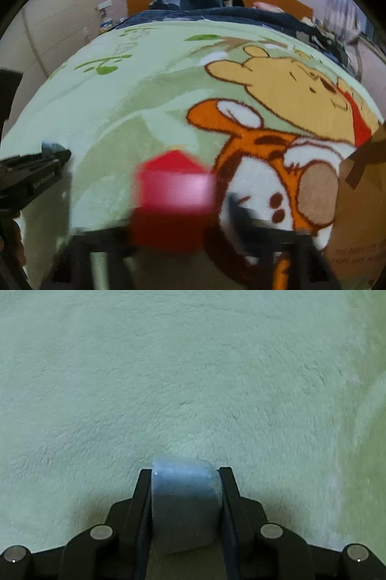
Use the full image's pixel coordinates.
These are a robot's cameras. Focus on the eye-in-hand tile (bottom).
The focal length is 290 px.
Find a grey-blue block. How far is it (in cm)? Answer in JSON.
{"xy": [186, 502], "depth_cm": 8.7}
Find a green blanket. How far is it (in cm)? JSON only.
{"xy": [146, 322], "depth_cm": 14.1}
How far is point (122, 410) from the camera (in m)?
0.122
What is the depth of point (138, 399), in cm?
12.3
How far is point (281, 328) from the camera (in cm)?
13.1
